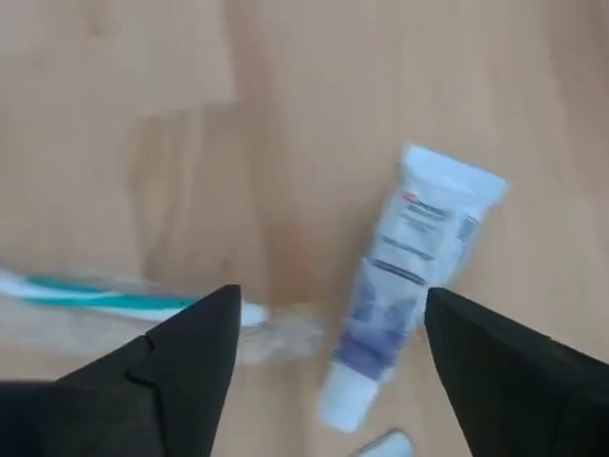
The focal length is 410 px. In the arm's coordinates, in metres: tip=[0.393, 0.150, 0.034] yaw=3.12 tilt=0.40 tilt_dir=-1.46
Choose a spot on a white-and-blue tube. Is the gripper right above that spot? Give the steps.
White-and-blue tube: at (409, 279)
Where the gripper would land: (338, 286)
Gap right in the picture ≈ 0.022 m
Gap up in the picture ≈ 0.003 m
Picture right, in the arm's axes = (cos(yaw), sin(yaw)) = (cos(3.12), sin(3.12)) = (-1.000, 0.022)
Picture up, in the arm's axes = (-sin(yaw), cos(yaw)) = (-0.022, -1.000)
Move = gap right × picture right + gap up × picture up = 0.022 × (-1.000, 0.022) + 0.003 × (-0.022, -1.000) = (-0.022, -0.003) m
Target = tip + move = (0.393, 0.150) + (-0.022, -0.003) = (0.371, 0.147) m
Distance to move = √((-0.022)² + (-0.003)²) = 0.022 m
Lined up (within 0.02 m)? 0.022 ≥ 0.02, so no
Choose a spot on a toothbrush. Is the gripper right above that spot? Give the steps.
Toothbrush: at (51, 295)
Where the gripper would land: (338, 286)
Gap right in the picture ≈ -0.101 m
Gap up in the picture ≈ -0.003 m
Picture right, in the arm's axes = (cos(yaw), sin(yaw)) = (cos(3.12), sin(3.12)) = (-1.000, 0.022)
Picture up, in the arm's axes = (-sin(yaw), cos(yaw)) = (-0.022, -1.000)
Move = gap right × picture right + gap up × picture up = -0.101 × (-1.000, 0.022) + (-0.003) × (-0.022, -1.000) = (0.101, 0.001) m
Target = tip + move = (0.393, 0.150) + (0.101, 0.001) = (0.494, 0.151) m
Distance to move = √(0.101² + 0.001²) = 0.101 m
Lined up (within 0.02 m)? 0.101 ≥ 0.02, so no
